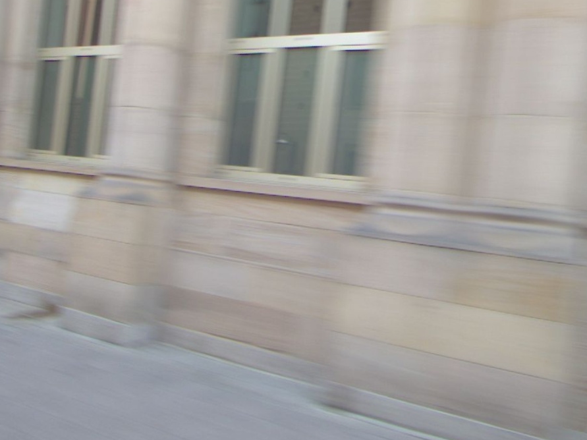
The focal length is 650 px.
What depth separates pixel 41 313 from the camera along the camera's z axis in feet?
22.9

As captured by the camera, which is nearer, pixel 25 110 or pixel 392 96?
pixel 392 96

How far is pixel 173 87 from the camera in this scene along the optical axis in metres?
6.25

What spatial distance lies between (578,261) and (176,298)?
3.57 m

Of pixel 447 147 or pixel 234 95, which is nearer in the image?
pixel 447 147

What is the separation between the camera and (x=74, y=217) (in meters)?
6.79

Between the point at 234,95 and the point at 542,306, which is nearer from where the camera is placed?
the point at 542,306

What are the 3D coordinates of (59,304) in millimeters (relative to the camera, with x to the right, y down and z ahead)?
(-2521, 875, 6943)

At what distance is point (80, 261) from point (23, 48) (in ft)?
10.3

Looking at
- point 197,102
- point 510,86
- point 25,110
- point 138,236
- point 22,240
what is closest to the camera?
point 510,86

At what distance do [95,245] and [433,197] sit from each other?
3294mm

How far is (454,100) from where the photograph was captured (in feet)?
15.0

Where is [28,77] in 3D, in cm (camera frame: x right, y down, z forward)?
(-325, -168, 794)

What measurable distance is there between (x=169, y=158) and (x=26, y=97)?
2.81 metres

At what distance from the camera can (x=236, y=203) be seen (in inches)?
235

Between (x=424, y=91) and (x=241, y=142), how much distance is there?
7.43 feet

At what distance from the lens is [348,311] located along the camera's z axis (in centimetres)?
474

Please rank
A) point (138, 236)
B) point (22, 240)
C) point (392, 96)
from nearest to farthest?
point (392, 96) < point (138, 236) < point (22, 240)

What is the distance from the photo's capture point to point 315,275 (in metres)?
5.40

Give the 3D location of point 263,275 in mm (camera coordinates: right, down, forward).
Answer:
(-265, 463, 5625)

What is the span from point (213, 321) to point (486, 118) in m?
2.89

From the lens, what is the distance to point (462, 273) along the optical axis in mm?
4325

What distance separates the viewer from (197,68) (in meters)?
6.41
